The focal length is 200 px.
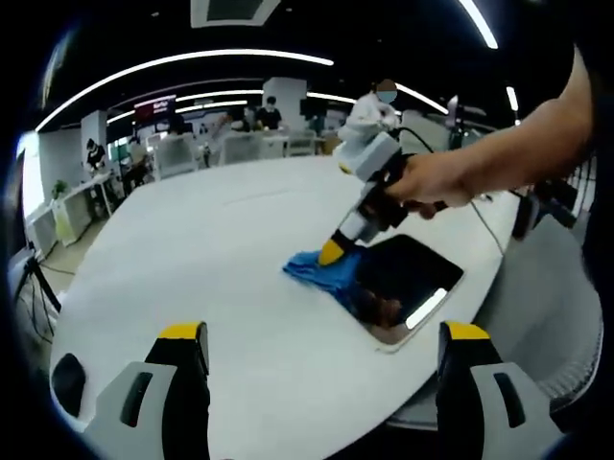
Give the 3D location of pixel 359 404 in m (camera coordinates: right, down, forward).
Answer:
(0.039, 0.159, 0.135)

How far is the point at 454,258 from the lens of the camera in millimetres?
340

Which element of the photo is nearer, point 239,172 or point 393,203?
point 393,203

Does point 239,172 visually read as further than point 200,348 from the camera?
Yes

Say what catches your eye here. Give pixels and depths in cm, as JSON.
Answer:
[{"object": "white worktop", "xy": [212, 249], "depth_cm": 34.4}]

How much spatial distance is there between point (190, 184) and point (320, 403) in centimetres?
90.9

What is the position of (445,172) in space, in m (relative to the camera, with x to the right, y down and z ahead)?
(0.128, -0.061, 0.167)

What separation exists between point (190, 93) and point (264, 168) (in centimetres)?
465.5

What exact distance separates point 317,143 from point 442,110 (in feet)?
12.262

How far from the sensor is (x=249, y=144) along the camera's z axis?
76.61 inches

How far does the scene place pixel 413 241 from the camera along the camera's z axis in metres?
0.385

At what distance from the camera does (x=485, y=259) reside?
1.095 feet

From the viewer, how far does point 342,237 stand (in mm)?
246

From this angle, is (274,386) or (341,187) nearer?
(274,386)

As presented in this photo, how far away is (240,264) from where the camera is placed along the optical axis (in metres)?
0.312

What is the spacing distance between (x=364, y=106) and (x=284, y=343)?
186.4cm

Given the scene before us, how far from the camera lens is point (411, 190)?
193 millimetres

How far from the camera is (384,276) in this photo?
11.54 inches
